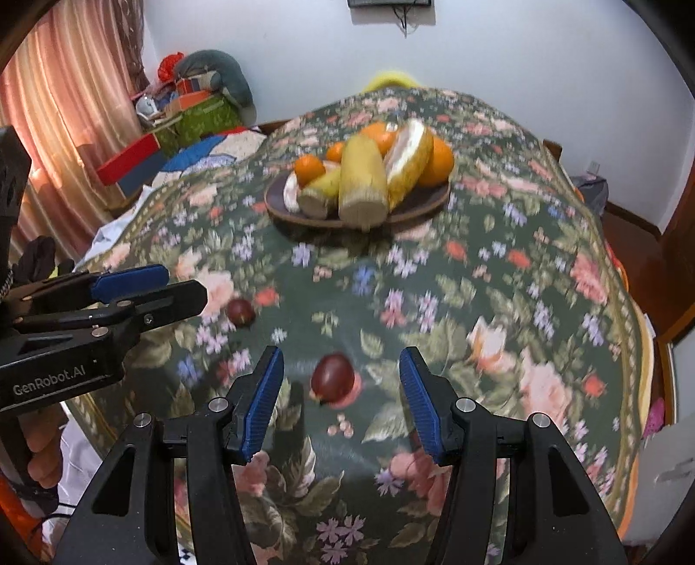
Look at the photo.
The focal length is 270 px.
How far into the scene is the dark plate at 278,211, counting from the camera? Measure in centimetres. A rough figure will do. It's roughly 24 cm from the lens.
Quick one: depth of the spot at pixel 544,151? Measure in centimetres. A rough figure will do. It's roughly 39 cm from the lens.
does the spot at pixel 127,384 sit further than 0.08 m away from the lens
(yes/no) yes
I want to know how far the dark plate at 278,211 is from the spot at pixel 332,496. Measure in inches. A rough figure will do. The distance is about 9 in.
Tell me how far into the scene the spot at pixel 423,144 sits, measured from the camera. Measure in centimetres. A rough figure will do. Depth: 20 cm.
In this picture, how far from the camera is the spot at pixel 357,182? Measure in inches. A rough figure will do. The depth is 7 in.
